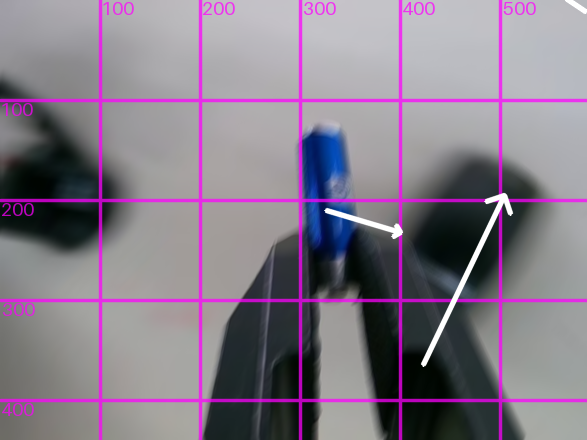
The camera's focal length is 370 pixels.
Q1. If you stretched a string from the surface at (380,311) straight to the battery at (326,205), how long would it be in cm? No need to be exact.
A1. ~4 cm.

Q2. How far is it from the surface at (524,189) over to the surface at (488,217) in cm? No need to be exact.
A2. ~2 cm.

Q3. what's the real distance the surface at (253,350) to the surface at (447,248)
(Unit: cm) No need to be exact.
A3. ~14 cm.

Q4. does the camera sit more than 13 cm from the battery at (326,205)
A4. Nope.

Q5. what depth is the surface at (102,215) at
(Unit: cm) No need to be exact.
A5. ~23 cm.

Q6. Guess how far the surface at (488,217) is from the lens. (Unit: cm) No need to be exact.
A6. ~18 cm.

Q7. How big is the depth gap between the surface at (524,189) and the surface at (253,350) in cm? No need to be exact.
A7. ~12 cm.

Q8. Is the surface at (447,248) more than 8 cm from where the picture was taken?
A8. Yep.

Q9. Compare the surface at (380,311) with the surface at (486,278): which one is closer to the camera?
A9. The surface at (380,311).

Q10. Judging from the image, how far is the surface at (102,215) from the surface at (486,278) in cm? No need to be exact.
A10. ~22 cm.

